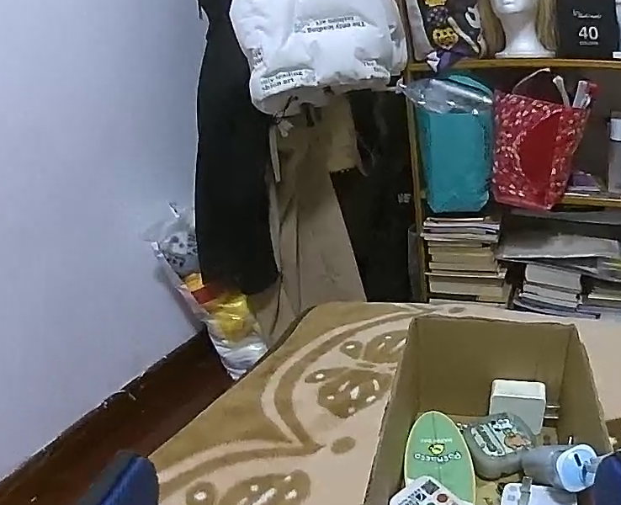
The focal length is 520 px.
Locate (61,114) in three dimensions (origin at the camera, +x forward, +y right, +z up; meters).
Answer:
(1.088, -0.584, 0.330)

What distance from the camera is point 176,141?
1.352 m

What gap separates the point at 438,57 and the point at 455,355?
888 mm

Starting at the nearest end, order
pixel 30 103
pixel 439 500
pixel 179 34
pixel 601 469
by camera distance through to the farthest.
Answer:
pixel 601 469
pixel 439 500
pixel 30 103
pixel 179 34

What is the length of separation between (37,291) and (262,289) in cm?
55.3

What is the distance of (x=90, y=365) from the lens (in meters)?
1.195

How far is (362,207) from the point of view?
1.382 metres

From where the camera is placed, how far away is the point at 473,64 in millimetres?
1095

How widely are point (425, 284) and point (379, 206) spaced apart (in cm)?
24.3

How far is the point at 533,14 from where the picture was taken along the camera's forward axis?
1021 mm

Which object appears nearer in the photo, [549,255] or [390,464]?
[390,464]

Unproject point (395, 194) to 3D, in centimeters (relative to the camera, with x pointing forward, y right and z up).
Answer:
(136.2, 22.1, 15.4)

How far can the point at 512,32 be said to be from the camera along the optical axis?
1.072 m

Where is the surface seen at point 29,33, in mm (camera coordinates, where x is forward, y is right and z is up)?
(985, -648, 507)

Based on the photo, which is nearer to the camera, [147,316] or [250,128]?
[250,128]

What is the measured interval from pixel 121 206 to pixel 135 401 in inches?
19.86

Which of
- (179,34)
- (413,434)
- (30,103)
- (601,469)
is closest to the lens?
(601,469)

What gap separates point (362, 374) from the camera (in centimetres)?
58.0

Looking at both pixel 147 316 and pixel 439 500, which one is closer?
pixel 439 500

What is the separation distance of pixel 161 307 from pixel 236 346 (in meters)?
0.230

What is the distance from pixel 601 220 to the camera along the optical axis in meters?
1.101

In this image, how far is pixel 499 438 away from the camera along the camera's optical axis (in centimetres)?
38.3

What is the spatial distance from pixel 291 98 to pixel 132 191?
508 mm
